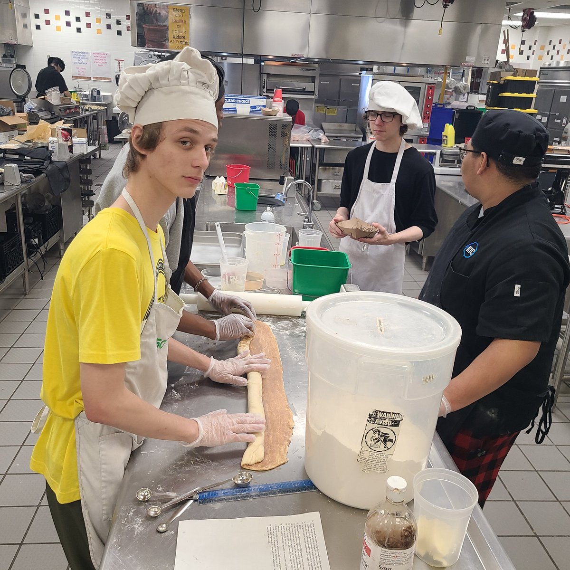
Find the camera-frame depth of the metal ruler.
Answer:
1.69 m
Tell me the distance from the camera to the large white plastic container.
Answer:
1.51 m
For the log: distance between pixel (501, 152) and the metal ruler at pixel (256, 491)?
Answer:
1.15 m
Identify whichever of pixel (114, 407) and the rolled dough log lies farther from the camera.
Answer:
the rolled dough log
